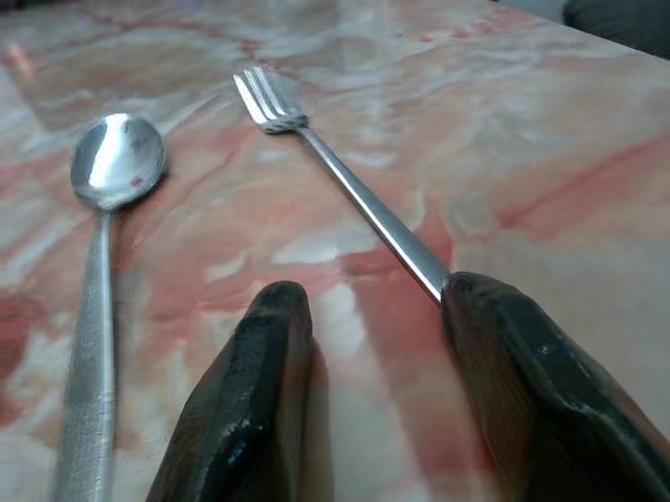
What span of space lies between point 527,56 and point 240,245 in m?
0.193

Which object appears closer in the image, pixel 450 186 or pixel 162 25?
pixel 450 186

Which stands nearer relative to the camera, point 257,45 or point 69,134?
point 69,134

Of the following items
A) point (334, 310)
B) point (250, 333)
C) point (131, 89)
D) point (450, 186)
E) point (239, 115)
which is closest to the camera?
point (250, 333)

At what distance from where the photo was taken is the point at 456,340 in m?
0.101

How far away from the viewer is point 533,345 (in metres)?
0.068

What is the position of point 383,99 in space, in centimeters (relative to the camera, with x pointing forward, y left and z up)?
(21.9, -2.6, 7.7)

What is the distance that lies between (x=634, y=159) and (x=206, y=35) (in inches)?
13.93

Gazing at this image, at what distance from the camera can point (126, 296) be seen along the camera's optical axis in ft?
0.445

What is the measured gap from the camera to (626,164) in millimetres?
149

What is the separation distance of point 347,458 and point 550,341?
48 millimetres

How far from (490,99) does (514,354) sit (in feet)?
0.543

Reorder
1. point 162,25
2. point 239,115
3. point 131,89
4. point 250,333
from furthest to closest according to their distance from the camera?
point 162,25 → point 131,89 → point 239,115 → point 250,333

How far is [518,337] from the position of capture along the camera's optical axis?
0.229 ft

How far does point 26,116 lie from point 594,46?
1.165ft

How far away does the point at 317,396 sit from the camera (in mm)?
100

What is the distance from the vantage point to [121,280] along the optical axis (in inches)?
5.57

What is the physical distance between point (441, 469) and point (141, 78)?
1.073 feet

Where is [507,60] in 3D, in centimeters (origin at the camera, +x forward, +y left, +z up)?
(23.3, -9.6, 10.4)

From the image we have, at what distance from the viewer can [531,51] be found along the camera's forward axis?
0.237 m

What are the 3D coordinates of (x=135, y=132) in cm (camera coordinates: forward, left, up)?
(18.8, 8.8, 5.2)

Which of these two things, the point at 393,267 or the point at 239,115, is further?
the point at 239,115

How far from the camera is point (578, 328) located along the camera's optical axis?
103 mm
